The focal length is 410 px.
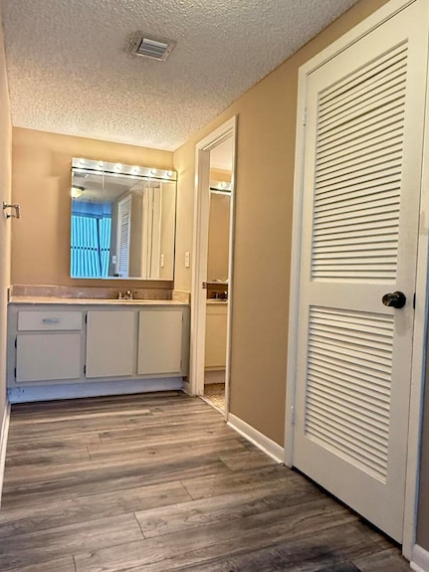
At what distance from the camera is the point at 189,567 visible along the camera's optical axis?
55.1 inches

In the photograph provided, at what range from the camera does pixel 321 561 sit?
145 cm

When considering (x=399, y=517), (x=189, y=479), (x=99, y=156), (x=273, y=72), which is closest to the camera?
(x=399, y=517)

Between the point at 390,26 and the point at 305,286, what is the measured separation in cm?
116

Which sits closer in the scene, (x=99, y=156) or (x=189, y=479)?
(x=189, y=479)

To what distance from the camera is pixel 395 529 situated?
60.7 inches

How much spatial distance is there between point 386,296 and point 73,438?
6.56 feet

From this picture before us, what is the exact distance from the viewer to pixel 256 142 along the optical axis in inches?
102

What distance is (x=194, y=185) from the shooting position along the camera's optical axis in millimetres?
3520

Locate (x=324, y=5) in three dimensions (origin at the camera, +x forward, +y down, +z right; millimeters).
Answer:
(1840, -1255, 495)

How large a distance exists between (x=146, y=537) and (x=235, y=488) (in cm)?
53

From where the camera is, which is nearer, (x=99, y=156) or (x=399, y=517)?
(x=399, y=517)

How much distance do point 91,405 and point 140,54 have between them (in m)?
2.44

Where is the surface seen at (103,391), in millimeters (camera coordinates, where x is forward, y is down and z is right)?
(3418, 895, -942)

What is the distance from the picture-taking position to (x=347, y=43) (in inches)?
72.5

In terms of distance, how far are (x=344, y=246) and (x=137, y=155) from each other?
2.68 m

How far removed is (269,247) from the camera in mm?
2437

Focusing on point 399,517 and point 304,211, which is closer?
point 399,517

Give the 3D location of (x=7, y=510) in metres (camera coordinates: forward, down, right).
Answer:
(1.70, 0.95, -0.87)

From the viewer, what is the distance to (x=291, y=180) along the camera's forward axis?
225 cm

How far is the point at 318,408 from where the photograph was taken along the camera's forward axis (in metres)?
1.99

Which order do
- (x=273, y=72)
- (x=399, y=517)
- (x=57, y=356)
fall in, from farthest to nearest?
(x=57, y=356), (x=273, y=72), (x=399, y=517)

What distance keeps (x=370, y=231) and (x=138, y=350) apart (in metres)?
2.28
